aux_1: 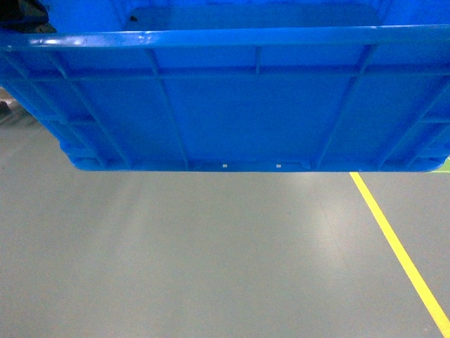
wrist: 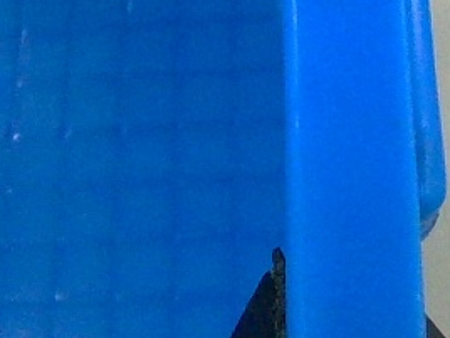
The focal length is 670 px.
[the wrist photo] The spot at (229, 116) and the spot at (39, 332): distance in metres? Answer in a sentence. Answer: They're about 0.102 meters apart.
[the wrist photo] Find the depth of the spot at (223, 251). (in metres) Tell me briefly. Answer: 0.241 meters or so.
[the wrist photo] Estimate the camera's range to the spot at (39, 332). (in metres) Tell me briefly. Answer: 0.244 meters, roughly.
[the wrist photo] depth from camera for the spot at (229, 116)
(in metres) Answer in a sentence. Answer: It's about 0.252 meters away.
